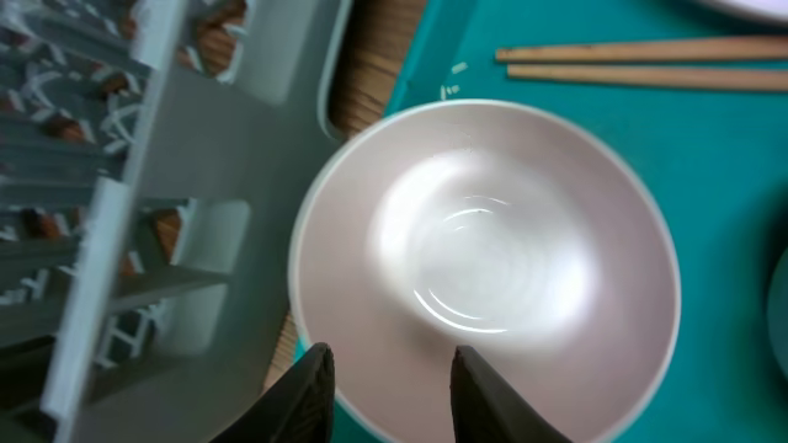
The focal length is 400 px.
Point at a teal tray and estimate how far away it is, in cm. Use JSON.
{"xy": [702, 140], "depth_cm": 14.9}
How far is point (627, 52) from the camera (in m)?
0.148
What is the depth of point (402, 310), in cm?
16.3
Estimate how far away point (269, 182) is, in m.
0.146
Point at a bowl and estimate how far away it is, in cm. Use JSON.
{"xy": [483, 240], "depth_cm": 16.2}
